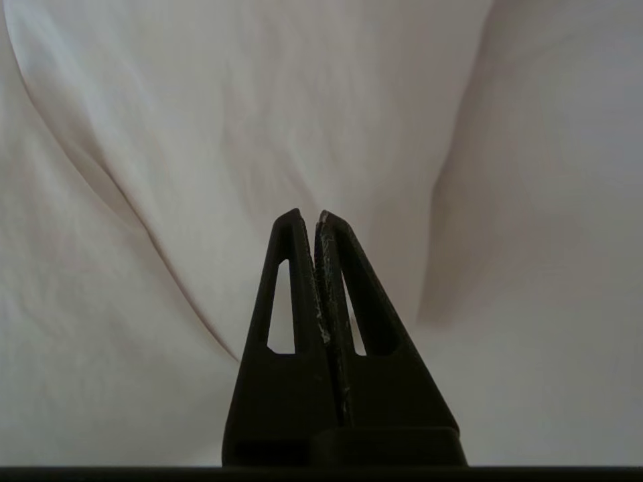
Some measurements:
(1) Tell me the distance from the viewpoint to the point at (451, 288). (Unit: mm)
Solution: 270mm
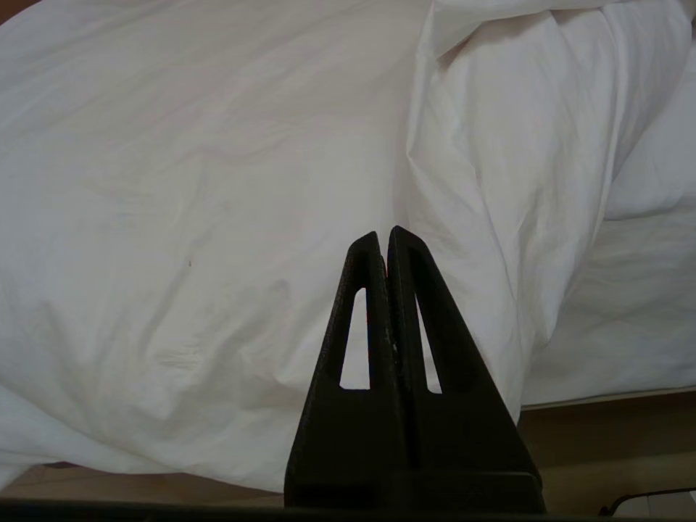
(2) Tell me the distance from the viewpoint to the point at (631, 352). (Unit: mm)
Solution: 464mm
